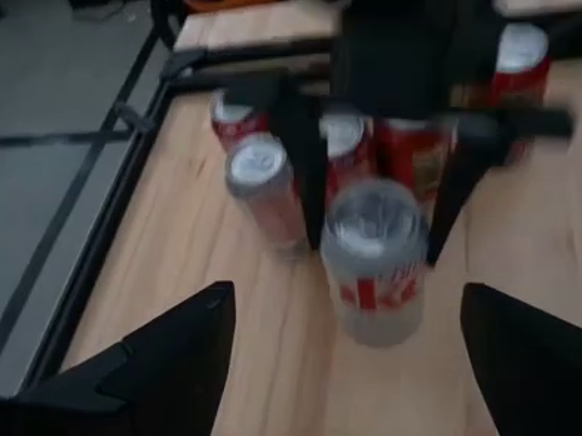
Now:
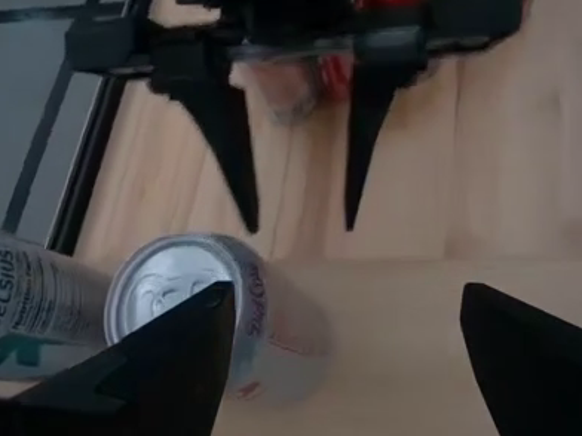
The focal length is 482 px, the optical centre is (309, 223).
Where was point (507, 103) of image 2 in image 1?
[519, 243]
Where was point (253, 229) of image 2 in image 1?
moved
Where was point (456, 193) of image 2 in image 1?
hidden
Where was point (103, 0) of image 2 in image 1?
[115, 129]
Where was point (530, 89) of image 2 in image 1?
[542, 230]
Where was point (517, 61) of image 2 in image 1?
[525, 201]
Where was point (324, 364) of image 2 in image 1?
out of view
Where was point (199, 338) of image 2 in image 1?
on the gripper
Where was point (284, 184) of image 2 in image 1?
[283, 328]
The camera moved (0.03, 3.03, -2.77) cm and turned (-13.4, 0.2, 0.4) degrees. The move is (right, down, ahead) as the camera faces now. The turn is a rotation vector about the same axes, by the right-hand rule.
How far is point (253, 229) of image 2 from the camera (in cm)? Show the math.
In image 1: it moved, so can't triangulate
Depth by eye ≈ 23.0 cm
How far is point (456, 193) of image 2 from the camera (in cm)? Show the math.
In image 1: hidden, so can't triangulate
Depth by eye ≈ 43.2 cm
